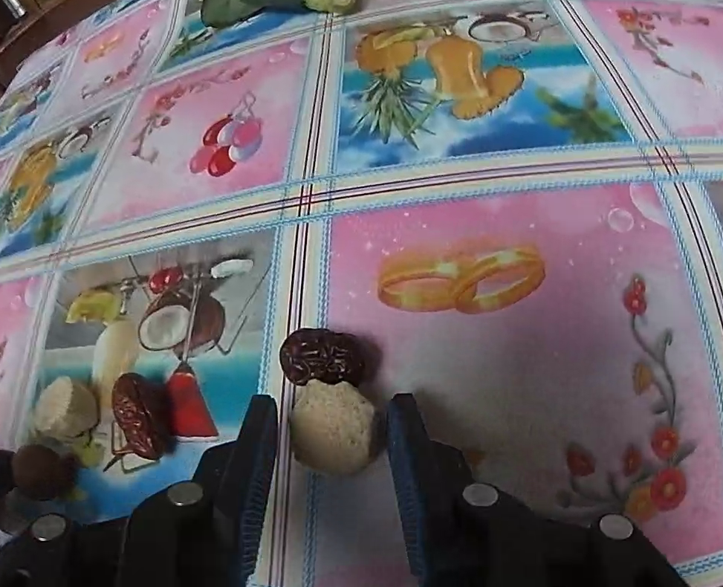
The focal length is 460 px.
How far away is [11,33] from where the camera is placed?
93.1 cm

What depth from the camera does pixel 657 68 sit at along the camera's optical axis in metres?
0.168

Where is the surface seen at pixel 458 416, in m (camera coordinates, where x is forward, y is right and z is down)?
(0.124, 0.027, 0.034)

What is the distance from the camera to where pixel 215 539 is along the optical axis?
0.071 metres

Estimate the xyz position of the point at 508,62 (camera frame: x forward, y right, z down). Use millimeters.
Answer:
(190, 72, -109)

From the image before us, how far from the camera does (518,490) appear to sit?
0.110 meters

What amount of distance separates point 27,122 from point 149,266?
31.6 centimetres

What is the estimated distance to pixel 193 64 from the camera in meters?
0.269

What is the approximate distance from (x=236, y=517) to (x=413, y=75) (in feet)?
0.650

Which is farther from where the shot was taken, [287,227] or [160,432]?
[287,227]

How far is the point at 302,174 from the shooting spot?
0.184 m

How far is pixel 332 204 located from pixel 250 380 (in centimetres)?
7.2

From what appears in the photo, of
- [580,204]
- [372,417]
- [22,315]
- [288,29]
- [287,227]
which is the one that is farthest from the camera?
[288,29]

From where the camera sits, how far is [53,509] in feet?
0.455

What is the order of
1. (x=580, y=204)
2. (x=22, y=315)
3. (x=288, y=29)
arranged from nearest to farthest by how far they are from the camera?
(x=580, y=204), (x=22, y=315), (x=288, y=29)

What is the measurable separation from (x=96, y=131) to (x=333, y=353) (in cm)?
25.8

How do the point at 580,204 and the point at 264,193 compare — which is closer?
the point at 580,204

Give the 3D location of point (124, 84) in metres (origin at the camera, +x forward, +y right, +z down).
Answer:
(0.292, -0.180, -0.163)

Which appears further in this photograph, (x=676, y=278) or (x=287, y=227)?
(x=287, y=227)

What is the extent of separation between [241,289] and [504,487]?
111mm

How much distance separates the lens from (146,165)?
0.223 m

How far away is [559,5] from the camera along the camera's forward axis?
207mm

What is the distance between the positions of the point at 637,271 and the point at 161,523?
14.6cm
